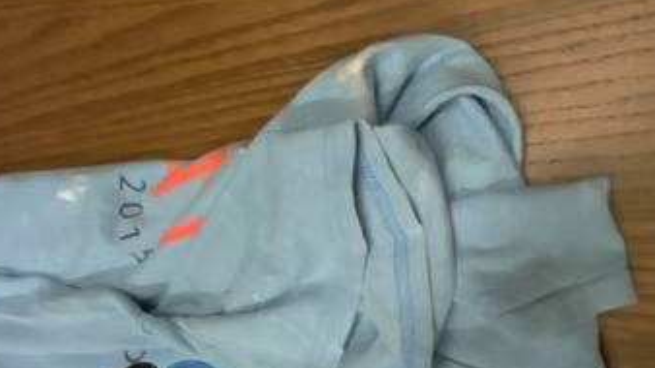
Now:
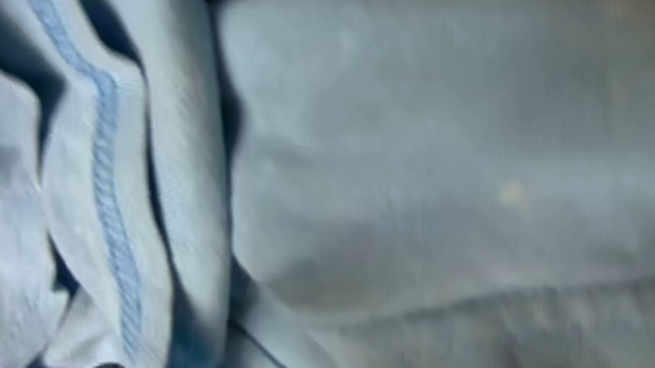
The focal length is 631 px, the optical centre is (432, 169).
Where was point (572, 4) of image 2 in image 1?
[567, 187]
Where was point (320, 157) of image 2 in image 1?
[490, 250]
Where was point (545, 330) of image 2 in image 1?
[578, 299]
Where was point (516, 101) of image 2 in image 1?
[555, 219]
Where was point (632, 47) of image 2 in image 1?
[588, 197]
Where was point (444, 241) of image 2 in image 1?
[538, 273]
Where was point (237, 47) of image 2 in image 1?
[457, 215]
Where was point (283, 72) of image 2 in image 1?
[475, 221]
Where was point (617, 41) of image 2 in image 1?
[583, 196]
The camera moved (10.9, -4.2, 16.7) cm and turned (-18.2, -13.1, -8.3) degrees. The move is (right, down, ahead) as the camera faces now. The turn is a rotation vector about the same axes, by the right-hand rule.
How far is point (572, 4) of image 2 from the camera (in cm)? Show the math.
In image 1: (567, 187)
Lens distortion: small
Corrected for the turn = (567, 187) rotated by (18.2, 13.1, 8.3) degrees = (749, 8)
Parallax in x = 749 − 572 = 177 px
Pixels from centre = 749 − 432 = 317 px
Depth = (focal length × move right − pixels from centre × move ahead) / parallax = (631 × 10.9 − 317 × 16.7) / 177 = (6877.9 − 5293.9) / 177 = 1584 / 177 = 8.9 cm
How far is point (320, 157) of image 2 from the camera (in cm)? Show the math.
In image 1: (490, 250)
Lens distortion: small
Corrected for the turn = (490, 250) rotated by (18.2, 13.1, 8.3) degrees = (645, 66)
Parallax in x = 645 − 320 = 325 px
Pixels from centre = 645 − 432 = 213 px
Depth = (focal length × move right − pixels from centre × move ahead) / parallax = (631 × 10.9 − 213 × 16.7) / 325 = (6877.9 − 3557.1) / 325 = 3320.8 / 325 = 10.2 cm
